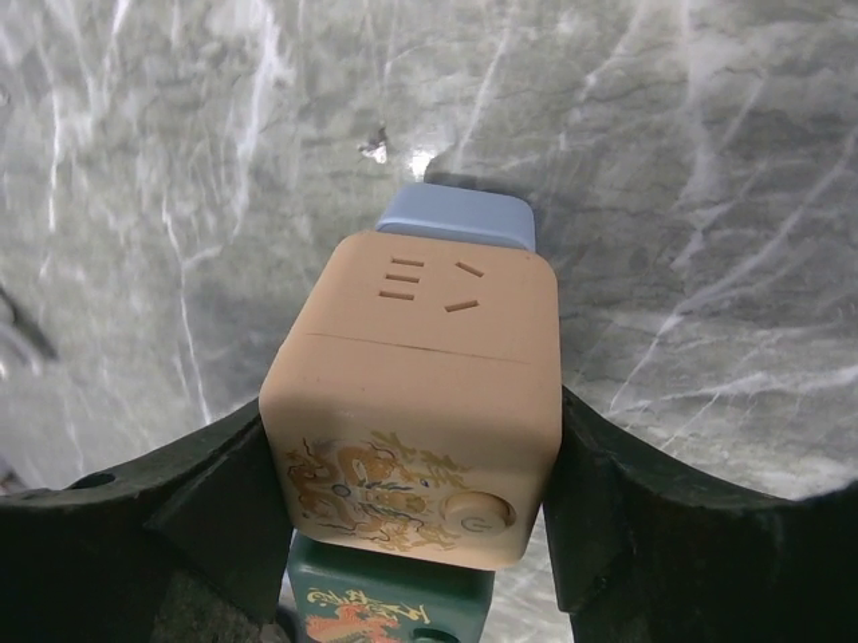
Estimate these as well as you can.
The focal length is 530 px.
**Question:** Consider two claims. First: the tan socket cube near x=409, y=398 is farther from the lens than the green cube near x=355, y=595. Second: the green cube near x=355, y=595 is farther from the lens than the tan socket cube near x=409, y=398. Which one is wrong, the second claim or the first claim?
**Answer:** The first claim

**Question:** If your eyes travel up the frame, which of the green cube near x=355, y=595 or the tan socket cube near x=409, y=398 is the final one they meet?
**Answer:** The tan socket cube

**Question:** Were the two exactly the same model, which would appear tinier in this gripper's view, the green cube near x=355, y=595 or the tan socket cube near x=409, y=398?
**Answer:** The green cube

